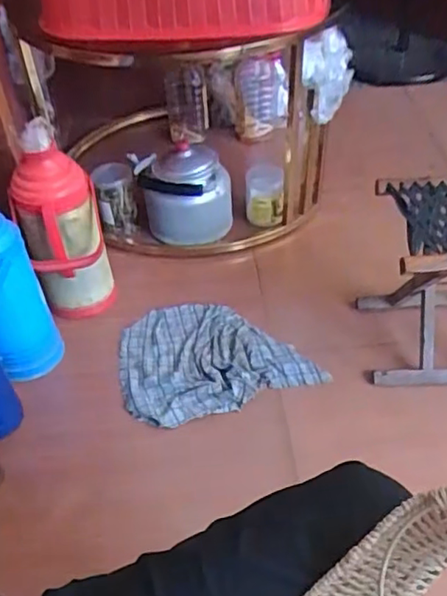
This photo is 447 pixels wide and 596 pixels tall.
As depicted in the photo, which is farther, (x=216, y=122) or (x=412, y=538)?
(x=216, y=122)

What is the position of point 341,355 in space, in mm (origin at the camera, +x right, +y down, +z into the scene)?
(244, 125, 1215)

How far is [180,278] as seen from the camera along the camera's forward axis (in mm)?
1409

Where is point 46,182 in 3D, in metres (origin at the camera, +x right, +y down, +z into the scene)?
(-0.310, -0.190, 1.108)

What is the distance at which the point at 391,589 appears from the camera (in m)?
0.41

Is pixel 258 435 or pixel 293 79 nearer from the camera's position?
pixel 258 435

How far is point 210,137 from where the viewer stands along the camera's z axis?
1.83 m

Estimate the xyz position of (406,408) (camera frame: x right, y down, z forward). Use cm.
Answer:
(35.5, 21.9, 111.8)

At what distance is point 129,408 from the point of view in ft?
3.64

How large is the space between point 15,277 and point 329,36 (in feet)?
2.49

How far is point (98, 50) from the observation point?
3.850 ft

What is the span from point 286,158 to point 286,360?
0.54m

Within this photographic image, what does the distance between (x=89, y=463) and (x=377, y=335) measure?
25.02 inches

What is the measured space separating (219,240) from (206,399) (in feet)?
1.63

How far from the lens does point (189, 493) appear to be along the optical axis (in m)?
0.96

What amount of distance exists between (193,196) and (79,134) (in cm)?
65.8

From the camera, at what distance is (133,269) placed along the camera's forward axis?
141.1cm

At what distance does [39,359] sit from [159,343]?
0.24 meters

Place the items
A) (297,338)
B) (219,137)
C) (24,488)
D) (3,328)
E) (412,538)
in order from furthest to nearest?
(219,137) → (297,338) → (3,328) → (24,488) → (412,538)

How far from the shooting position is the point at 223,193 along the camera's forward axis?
55.66 inches

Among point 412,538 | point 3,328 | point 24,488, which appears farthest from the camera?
point 3,328

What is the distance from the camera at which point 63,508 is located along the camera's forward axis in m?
0.95
